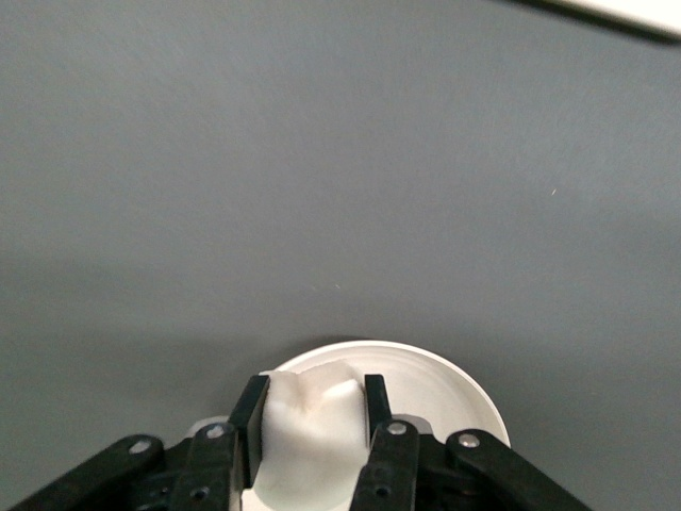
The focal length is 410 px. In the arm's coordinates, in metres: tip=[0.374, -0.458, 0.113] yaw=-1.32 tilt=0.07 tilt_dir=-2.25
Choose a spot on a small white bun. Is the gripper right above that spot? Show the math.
Small white bun: pixel (311, 425)
Where the gripper would land: (317, 416)
Gap right in the image ≈ -0.001 m
Gap up in the image ≈ 0.008 m (measured parallel to the ground, though from here the point appears below the landing spot)
Image right, in the arm's axes = (cos(yaw), sin(yaw)) = (cos(-1.32), sin(-1.32)) = (0.248, -0.969)
Image up, in the arm's axes = (-sin(yaw), cos(yaw)) = (0.969, 0.248)
Move = gap right · image right + gap up · image up = -0.001 · (0.248, -0.969) + 0.008 · (0.969, 0.248) = (0.008, 0.003) m
Goal = tip + move = (0.374, -0.458) + (0.008, 0.003) = (0.382, -0.455) m
Distance to move = √(0.008² + 0.003²) = 0.009 m
Lined up (within 0.02 m)? 0.009 < 0.02, so yes
